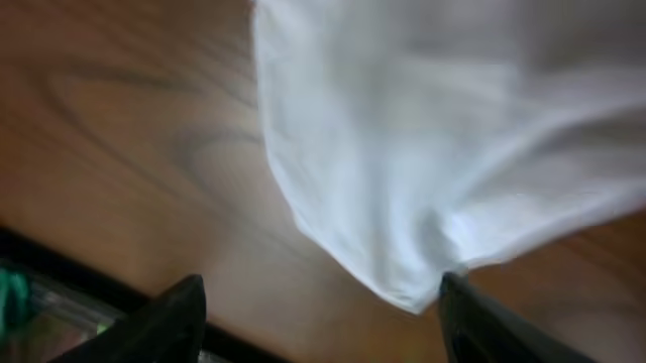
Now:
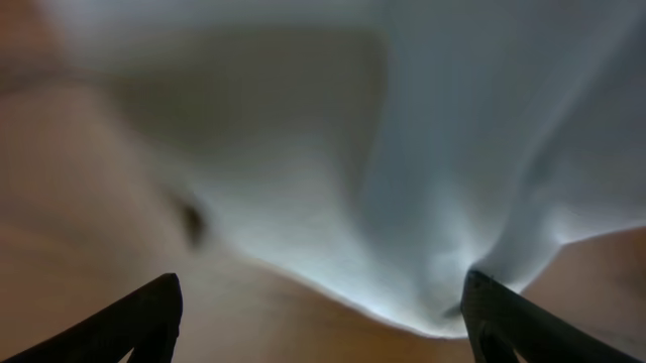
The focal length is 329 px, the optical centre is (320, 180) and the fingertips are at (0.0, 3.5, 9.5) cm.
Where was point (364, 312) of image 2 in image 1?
[366, 286]
